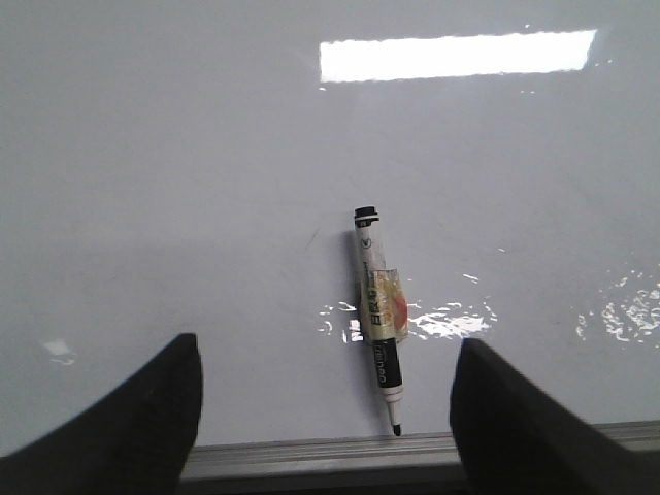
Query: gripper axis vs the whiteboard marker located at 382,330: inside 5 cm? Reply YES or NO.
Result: NO
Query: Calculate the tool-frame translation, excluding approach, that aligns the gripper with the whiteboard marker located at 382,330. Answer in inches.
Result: right: 1.3 and down: 3.6
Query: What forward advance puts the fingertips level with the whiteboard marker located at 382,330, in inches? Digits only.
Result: 6.4
